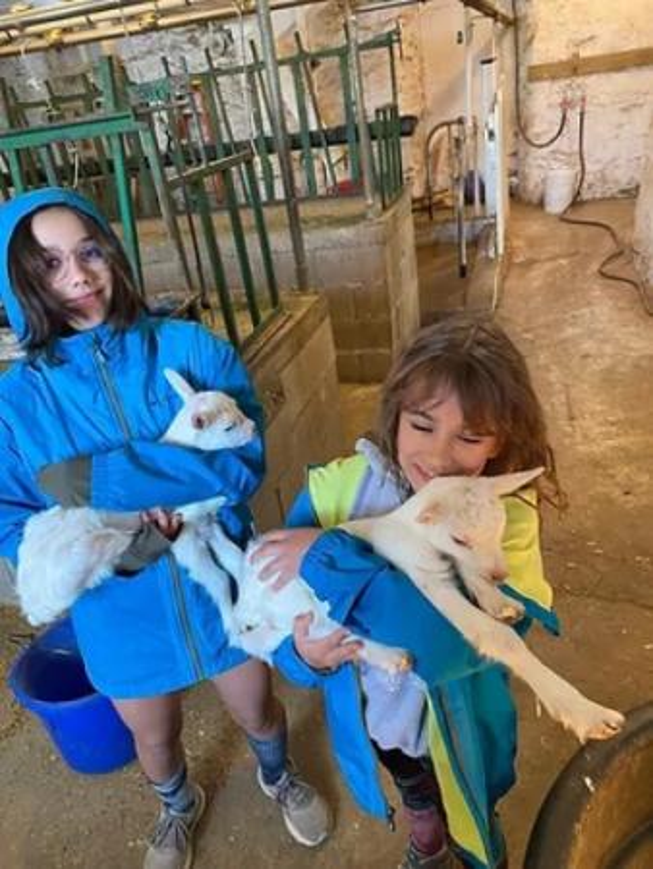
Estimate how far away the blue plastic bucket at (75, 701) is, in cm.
150.2
